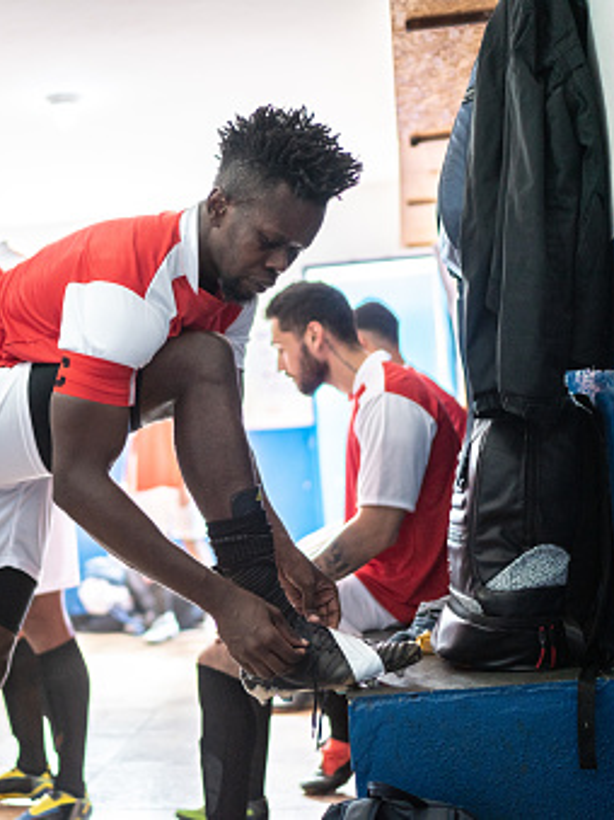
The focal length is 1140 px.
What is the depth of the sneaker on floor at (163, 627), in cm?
654.1
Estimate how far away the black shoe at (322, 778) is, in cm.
295.5
